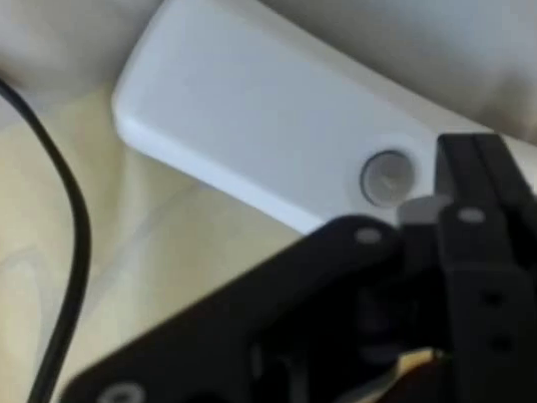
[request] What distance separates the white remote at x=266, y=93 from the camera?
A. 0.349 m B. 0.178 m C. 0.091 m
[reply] B
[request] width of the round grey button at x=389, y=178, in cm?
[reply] 1.4 cm
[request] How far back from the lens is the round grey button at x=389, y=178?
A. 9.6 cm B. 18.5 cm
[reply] B
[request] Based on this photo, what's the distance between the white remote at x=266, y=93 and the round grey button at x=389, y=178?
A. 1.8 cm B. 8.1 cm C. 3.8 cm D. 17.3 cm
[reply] C
